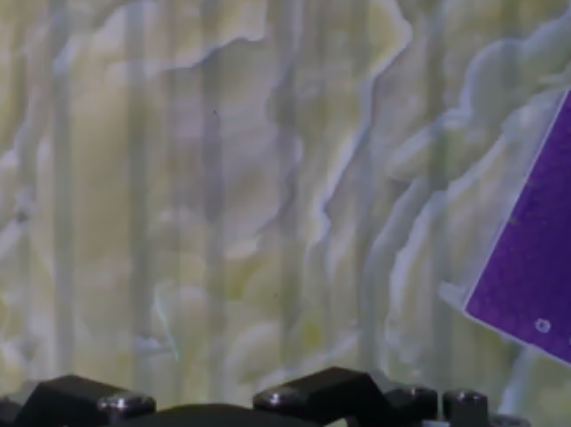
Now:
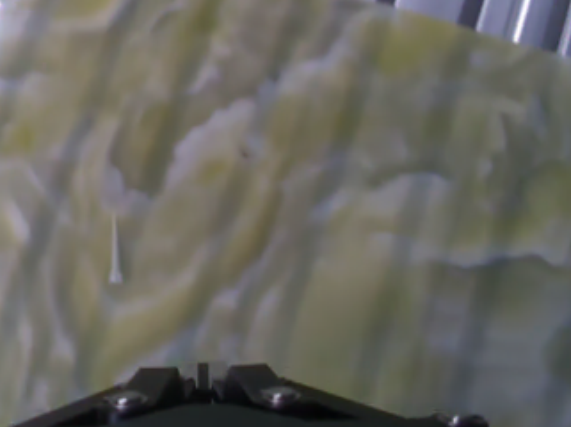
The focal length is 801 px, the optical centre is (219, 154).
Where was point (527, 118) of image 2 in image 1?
out of view
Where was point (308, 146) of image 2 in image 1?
[31, 10]
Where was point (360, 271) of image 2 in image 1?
[107, 99]
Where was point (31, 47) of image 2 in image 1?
out of view
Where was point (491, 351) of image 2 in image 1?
[228, 125]
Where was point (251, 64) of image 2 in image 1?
out of view
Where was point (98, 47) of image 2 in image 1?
out of view
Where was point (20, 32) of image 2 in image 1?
out of view
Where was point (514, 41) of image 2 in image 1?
out of view
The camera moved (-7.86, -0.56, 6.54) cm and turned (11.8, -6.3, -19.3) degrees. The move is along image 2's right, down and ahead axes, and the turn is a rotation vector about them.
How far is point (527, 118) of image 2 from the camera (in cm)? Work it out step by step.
Same point in image 1: out of view, so can't triangulate
Estimated depth ≈ 37.2 cm
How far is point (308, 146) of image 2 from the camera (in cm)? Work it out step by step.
Same point in image 1: (31, 10)
Lens distortion: small
With the camera's turn undone = (31, 10) rotated by (-11.8, 6.3, 19.3) degrees = (152, 137)
Shift in x = 152 - 308 = -156 px
Pixels from centre = 152 - 219 = -67 px
Depth = (focal length * move right - pixels from centre * move ahead) / shift = (801 * (-7.86) - (-67) * 6.54) / (-156) = (-6295.86 - (-438.18)) / (-156) = -5857.68 / (-156) = 37.5 cm
